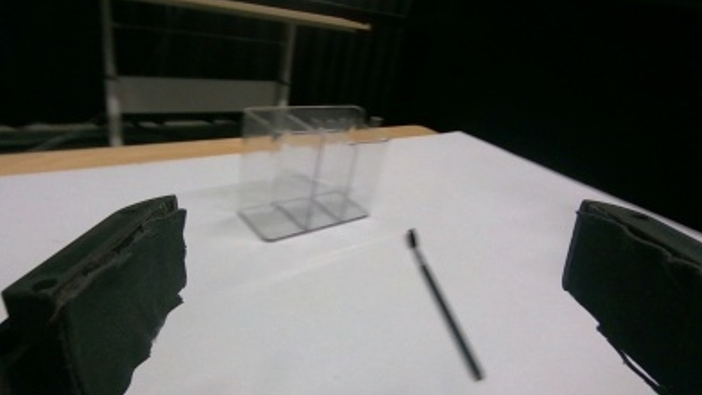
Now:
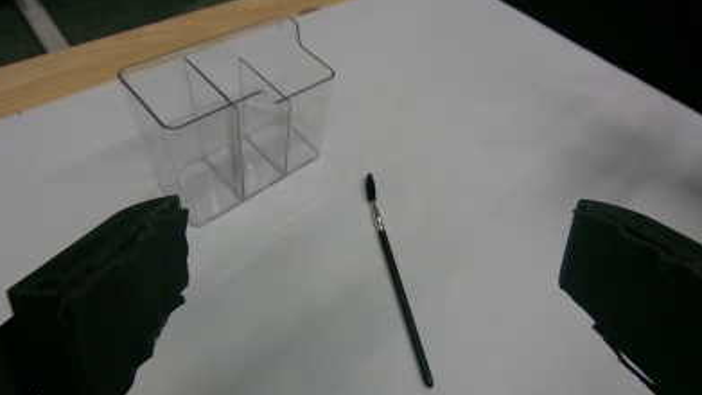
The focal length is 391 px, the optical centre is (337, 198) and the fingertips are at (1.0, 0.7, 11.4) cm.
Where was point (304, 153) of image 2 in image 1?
[357, 211]
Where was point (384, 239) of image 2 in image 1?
[427, 271]
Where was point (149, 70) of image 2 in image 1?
[263, 109]
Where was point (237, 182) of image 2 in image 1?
[303, 220]
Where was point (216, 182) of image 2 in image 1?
[284, 218]
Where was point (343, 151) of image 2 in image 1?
[389, 217]
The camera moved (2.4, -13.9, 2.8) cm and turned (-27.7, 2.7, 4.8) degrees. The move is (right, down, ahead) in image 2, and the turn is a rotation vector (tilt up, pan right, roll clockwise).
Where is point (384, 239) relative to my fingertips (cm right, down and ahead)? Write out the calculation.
Same point in image 1: (427, 271)
Lens distortion: small
With the camera's turn undone = (427, 271) rotated by (27.7, -2.7, -4.8) degrees = (408, 71)
Parallax in y = 71 - 239 = -168 px
Pixels from centre = 71 - 198 = -127 px
Depth = (focal length * move down - pixels from centre * move ahead) / parallax = (391 * (-13.9) - (-127) * 2.8) / (-168) = (-5434.9 - (-355.6)) / (-168) = -5079.3 / (-168) = 30.2 cm
Right of the camera = (x - centre x) * depth / focal length = (384 - 337) * 30.2 / 391 = 3.6 cm
Down from the camera = (y - centre y) * depth / focal length = (239 - 198) * 30.2 / 391 = 3.2 cm
From the fingertips = (right, down, depth) - fingertips = (3.6, 3.2, 30.2) - (1.0, 0.7, 11.4) = (2.6, 2.5, 18.8) cm
Is that point where the fingertips would close? no
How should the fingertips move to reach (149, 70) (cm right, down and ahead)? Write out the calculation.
Same point in image 1: (263, 109)
Lens distortion: small
With the camera's turn undone = (263, 109) rotated by (27.7, -2.7, -4.8) degrees = (201, -128)
Parallax in y = -128 - 70 = -198 px
Pixels from centre = -128 - 198 = -326 px
Depth = (focal length * move down - pixels from centre * move ahead) / parallax = (391 * (-13.9) - (-326) * 2.8) / (-198) = (-5434.9 - (-912.8)) / (-198) = -4522.1 / (-198) = 22.8 cm
Right of the camera = (x - centre x) * depth / focal length = (149 - 337) * 22.8 / 391 = -11.0 cm
Down from the camera = (y - centre y) * depth / focal length = (70 - 198) * 22.8 / 391 = -7.5 cm
From the fingertips = (right, down, depth) - fingertips = (-11.0, -7.5, 22.8) - (1.0, 0.7, 11.4) = (-12.0, -8.2, 11.4) cm
Is that point where the fingertips would close? no
